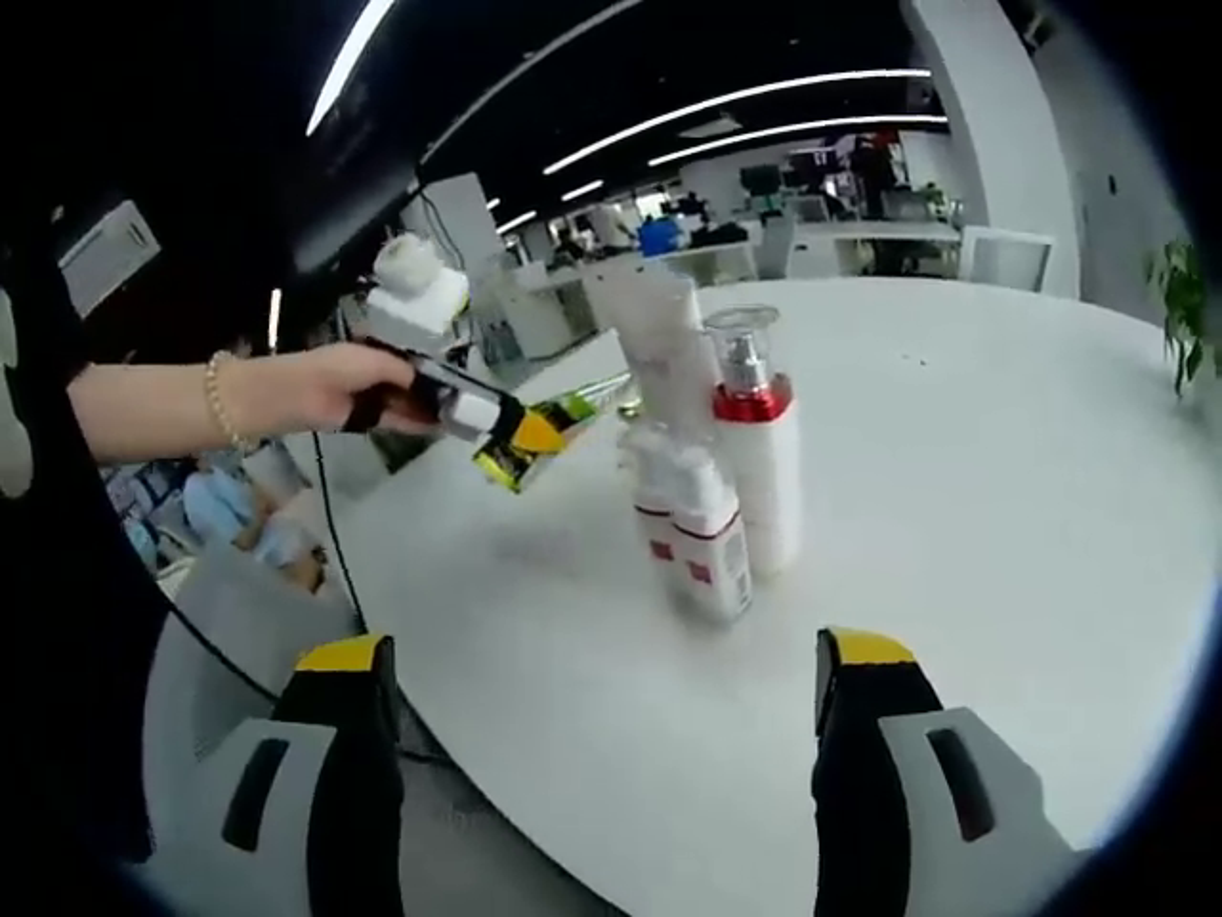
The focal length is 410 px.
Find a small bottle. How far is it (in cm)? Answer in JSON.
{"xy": [711, 543], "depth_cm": 18.8}
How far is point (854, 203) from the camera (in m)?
2.93
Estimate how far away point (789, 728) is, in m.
0.16
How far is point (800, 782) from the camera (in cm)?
13.1
